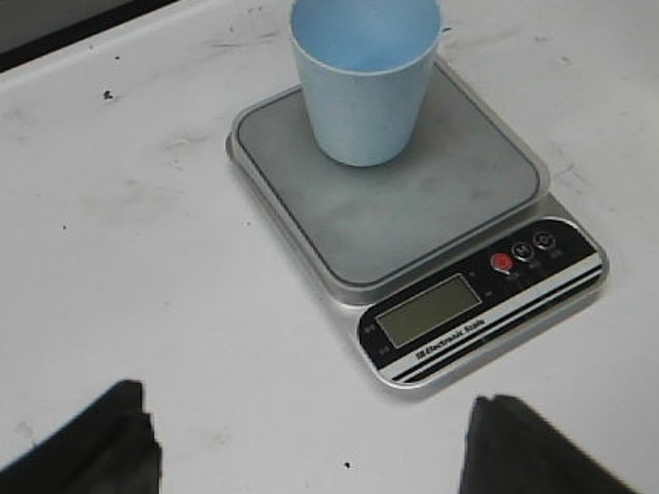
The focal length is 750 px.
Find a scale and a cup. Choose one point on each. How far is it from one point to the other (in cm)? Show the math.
Scale: at (443, 255), depth ≈ 40.1 cm
Cup: at (364, 23), depth ≈ 40.2 cm
Gap across the image ≈ 13.0 cm
Depth gap = 40.2 - 40.1 = 0.1 cm
Straight-line distance = sqrt(gap across the image^2 + depth gap^2) = sqrt(13.0^2 + 0.1^2) = 13.0 cm
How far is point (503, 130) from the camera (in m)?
0.439
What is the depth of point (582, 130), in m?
0.485
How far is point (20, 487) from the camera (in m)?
0.084
